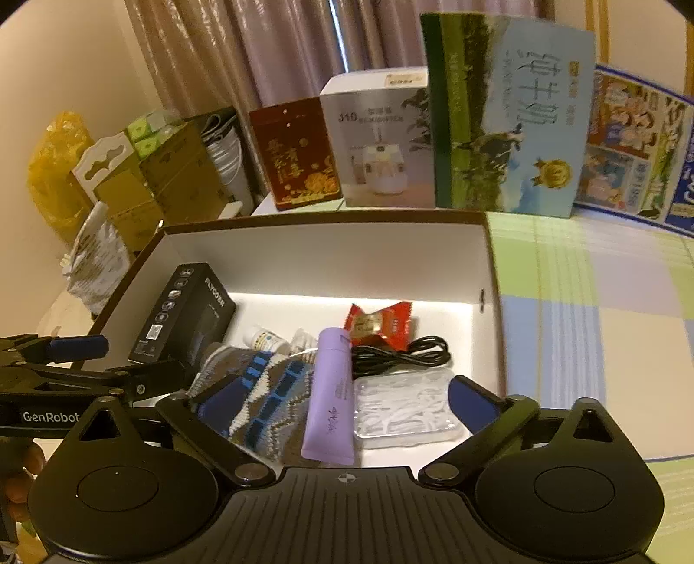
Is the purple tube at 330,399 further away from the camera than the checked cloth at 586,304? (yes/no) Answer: no
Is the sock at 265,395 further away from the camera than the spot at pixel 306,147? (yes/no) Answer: no
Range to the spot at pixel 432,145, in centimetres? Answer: Approximately 36.2 centimetres.
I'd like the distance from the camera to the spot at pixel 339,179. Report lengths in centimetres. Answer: Maybe 43.9 centimetres.
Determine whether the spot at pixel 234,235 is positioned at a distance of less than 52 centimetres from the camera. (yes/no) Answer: yes
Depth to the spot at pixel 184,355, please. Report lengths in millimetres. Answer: Close to 285 millimetres.
